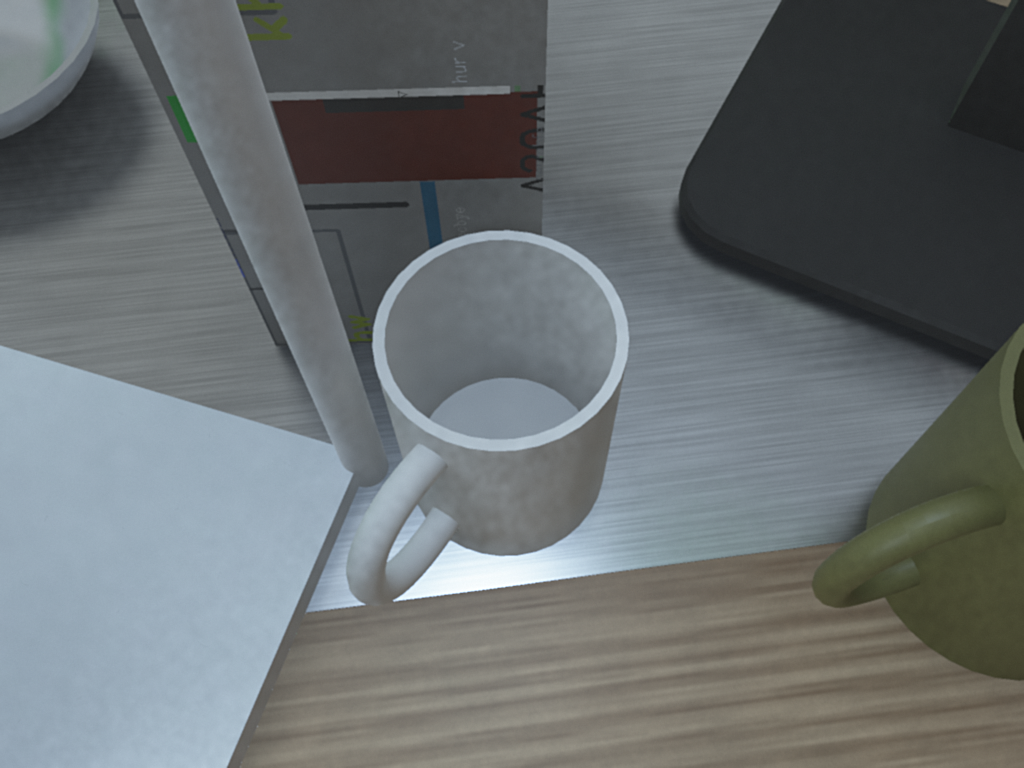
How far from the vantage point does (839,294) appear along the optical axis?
33.2 cm

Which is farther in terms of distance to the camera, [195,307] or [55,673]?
[195,307]

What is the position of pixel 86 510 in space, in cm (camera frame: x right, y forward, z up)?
(-13.3, 29.0, -4.0)

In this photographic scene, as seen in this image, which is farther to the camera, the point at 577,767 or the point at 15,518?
the point at 15,518

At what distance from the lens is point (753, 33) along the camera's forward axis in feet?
1.315

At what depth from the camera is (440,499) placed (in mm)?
264

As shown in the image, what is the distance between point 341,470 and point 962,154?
10.30 inches

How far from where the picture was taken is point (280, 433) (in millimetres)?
302

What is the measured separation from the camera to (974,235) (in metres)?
0.337

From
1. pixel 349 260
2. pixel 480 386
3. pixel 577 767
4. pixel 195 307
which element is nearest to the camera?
pixel 577 767

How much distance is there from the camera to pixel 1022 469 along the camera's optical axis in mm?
204

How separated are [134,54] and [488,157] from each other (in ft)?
0.770

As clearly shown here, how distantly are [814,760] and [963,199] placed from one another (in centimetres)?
21.0

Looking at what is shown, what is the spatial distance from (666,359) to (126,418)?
0.184m

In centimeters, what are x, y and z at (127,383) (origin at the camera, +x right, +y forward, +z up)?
(-13.5, 32.4, 0.0)

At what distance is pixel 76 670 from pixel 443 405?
0.445ft

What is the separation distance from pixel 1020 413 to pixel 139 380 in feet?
0.950

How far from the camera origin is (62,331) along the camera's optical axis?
1.097 feet

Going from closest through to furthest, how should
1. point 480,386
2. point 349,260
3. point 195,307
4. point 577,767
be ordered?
point 577,767 < point 349,260 < point 480,386 < point 195,307

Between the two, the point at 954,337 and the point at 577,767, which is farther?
the point at 954,337

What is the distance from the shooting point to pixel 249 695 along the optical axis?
26.3 cm

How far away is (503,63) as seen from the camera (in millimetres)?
217

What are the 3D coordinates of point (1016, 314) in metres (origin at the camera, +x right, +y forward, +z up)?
(0.175, 0.321, 0.024)
